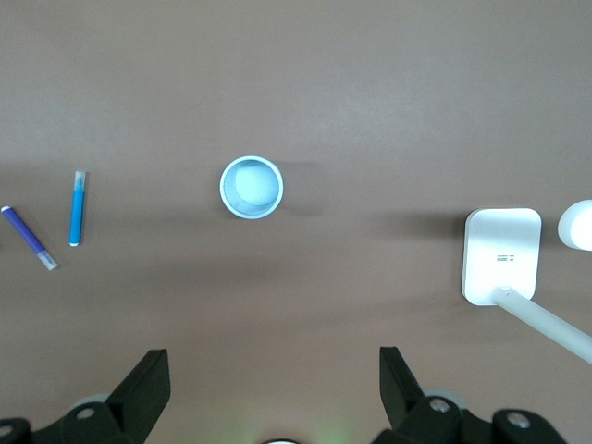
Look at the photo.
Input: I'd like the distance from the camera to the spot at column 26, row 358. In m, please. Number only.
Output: 0.678
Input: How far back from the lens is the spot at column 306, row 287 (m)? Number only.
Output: 0.636
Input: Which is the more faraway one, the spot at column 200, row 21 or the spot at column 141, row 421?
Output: spot at column 200, row 21
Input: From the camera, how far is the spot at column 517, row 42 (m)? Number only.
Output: 0.554
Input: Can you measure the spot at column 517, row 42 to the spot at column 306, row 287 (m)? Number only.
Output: 0.522
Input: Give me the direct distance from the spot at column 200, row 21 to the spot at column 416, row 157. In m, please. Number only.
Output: 0.410
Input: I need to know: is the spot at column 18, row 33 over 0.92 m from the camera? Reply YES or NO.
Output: NO
